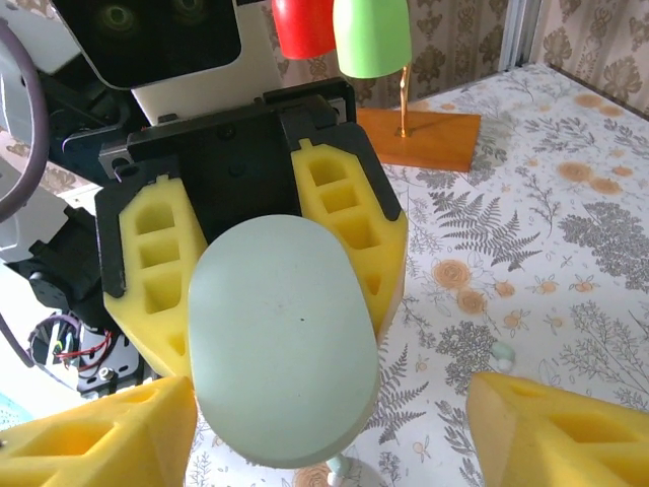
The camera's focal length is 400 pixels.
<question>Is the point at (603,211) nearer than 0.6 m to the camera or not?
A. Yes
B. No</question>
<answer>A</answer>
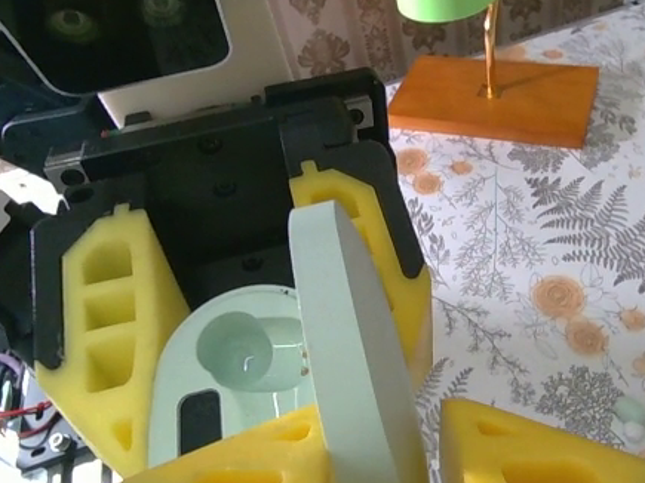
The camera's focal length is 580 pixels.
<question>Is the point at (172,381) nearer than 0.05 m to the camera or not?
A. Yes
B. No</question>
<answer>B</answer>
